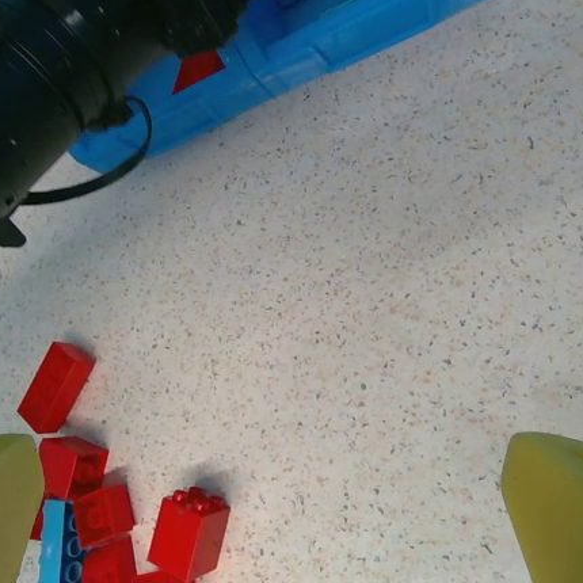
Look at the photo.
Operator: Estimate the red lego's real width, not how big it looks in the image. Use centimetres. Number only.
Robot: 3.9
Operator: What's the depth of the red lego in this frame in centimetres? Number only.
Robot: 38.4
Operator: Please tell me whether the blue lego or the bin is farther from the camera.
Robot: blue lego
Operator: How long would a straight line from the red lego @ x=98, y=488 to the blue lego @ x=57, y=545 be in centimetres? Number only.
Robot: 4.4
